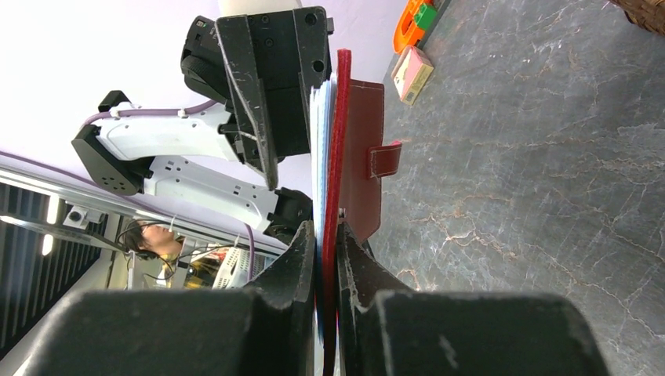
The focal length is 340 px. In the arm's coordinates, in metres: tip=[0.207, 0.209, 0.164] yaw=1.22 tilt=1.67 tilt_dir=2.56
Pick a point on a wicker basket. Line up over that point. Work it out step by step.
Wicker basket: at (643, 16)
Going straight down, the gripper lands at: (589, 313)
Offset right in the image ≈ 0.133 m
Offset up in the image ≈ 0.093 m
Image right, in the arm's axes = (cos(yaw), sin(yaw)) = (cos(1.22), sin(1.22)) = (0.344, 0.939)
Image up, in the arm's axes = (-sin(yaw), cos(yaw)) = (-0.939, 0.344)
Move = offset right · image right + offset up · image up = 0.133 · (0.344, 0.939) + 0.093 · (-0.939, 0.344) = (-0.042, 0.157) m
Goal = tip + move = (0.207, 0.209) + (-0.042, 0.157) = (0.165, 0.366) m
Distance to move = √((-0.042)² + 0.157²) = 0.163 m
Lined up to begin with (within 0.02 m)? 0.163 ≥ 0.02, so no
